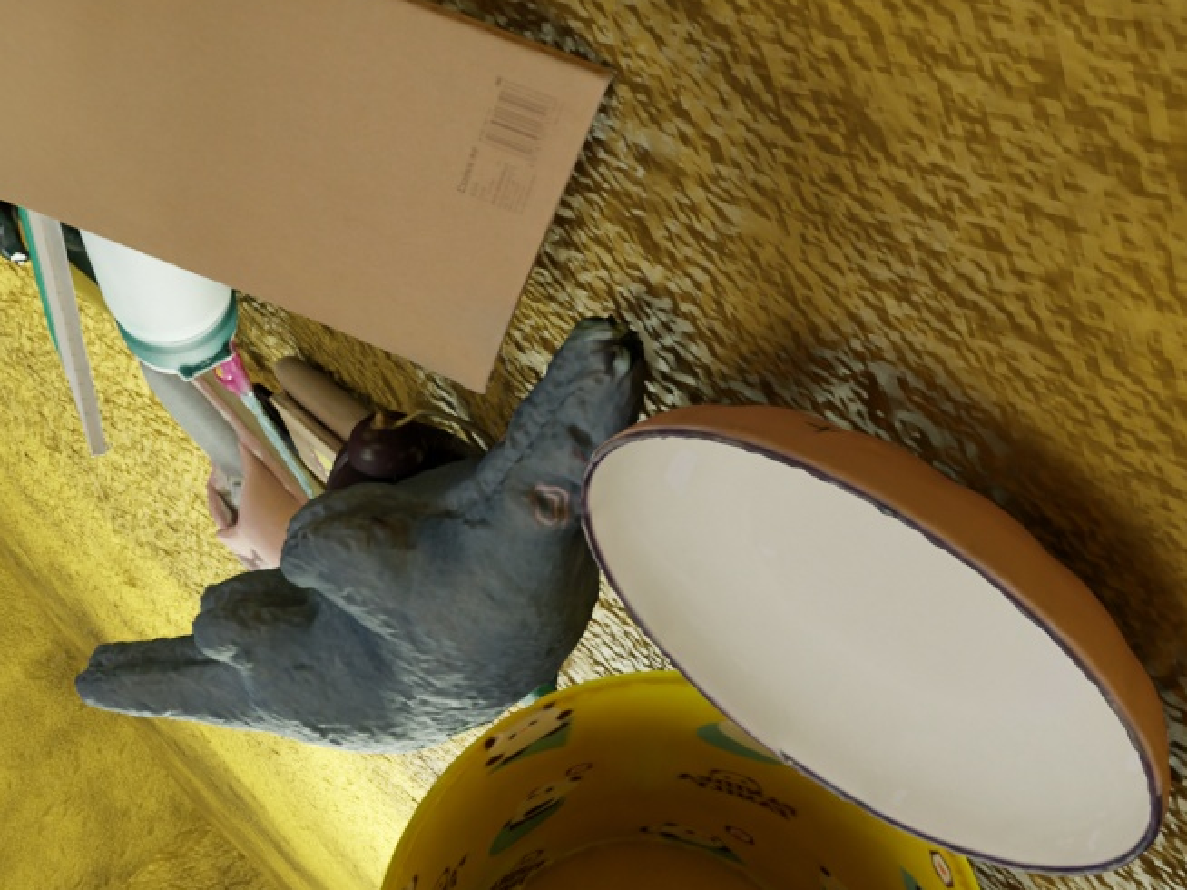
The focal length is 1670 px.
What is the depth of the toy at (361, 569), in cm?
65.8
